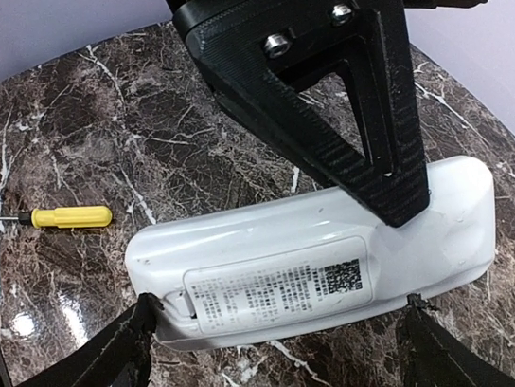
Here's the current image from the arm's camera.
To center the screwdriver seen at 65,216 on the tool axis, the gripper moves 19.1 cm left and 6.7 cm down.
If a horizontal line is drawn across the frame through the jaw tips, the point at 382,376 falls below it.
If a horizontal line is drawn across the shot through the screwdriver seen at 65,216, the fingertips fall below it.
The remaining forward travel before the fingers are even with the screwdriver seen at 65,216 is 14.1 cm.
